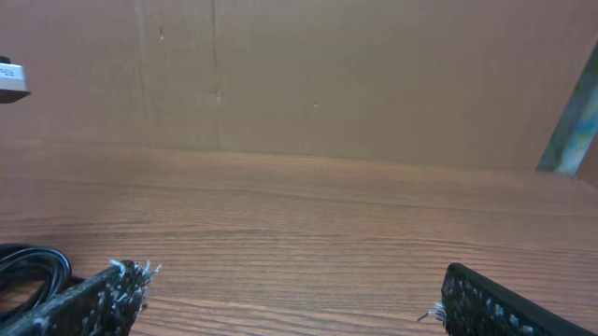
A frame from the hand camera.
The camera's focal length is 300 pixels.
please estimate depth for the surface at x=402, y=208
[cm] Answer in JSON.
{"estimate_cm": 47.1}
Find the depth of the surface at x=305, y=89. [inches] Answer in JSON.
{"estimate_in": 22.9}
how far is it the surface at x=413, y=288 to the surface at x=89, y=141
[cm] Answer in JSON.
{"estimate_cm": 68.0}
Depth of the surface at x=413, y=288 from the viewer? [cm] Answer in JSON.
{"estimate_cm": 32.7}
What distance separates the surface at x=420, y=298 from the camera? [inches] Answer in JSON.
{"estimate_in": 12.4}
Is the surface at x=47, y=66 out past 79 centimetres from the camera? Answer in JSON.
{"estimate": false}
